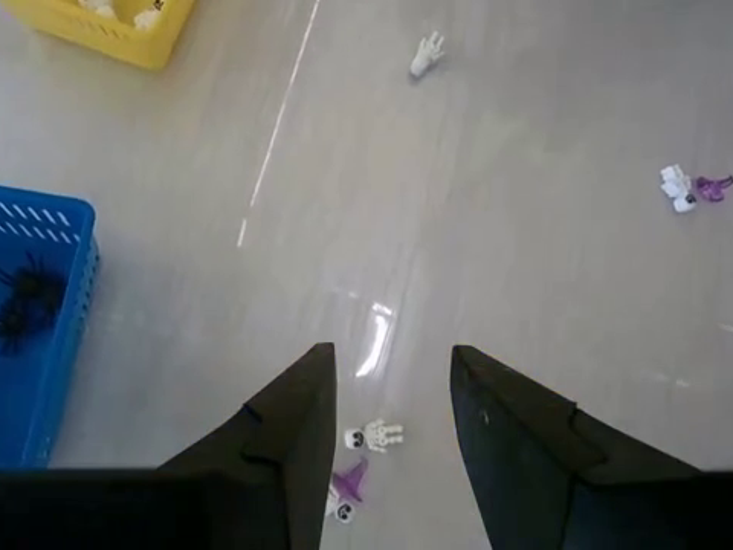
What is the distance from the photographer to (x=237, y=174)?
0.313m

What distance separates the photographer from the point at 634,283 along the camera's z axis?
352 millimetres

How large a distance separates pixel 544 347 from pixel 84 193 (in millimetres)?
306

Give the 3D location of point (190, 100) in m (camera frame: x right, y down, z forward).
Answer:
(-0.115, -0.113, 0.317)

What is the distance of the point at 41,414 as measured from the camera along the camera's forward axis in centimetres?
21.8

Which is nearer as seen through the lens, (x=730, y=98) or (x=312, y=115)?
(x=312, y=115)

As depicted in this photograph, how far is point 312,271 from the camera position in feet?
1.017

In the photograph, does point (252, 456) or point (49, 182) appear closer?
point (252, 456)

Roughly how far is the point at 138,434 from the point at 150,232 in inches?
4.63

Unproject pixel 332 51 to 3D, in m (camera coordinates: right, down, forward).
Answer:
(-0.024, -0.155, 0.343)

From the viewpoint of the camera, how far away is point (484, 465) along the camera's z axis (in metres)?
0.087

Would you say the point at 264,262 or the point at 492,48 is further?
the point at 492,48

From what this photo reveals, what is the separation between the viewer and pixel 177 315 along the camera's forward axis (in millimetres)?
289

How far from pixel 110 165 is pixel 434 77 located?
0.225 meters

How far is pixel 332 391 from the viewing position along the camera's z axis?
0.088 m

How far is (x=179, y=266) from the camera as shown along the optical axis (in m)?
0.295

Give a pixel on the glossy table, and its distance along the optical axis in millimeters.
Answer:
[547, 199], 352 millimeters

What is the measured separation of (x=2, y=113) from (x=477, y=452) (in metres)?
0.342
